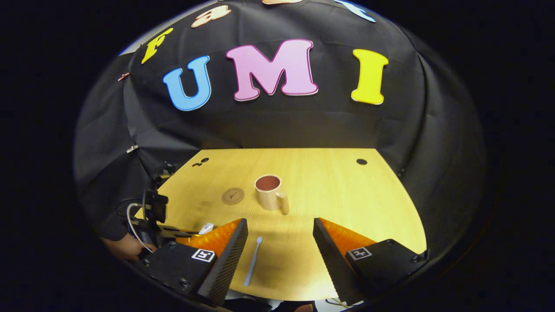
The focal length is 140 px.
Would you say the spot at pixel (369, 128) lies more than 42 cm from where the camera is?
yes

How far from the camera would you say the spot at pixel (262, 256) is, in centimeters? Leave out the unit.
26.1

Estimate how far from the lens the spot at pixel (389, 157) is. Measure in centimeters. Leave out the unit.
58.0

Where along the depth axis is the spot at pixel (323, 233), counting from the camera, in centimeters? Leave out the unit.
10.5

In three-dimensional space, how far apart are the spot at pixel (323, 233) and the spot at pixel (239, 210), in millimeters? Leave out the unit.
364

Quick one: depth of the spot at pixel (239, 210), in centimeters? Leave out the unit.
41.1

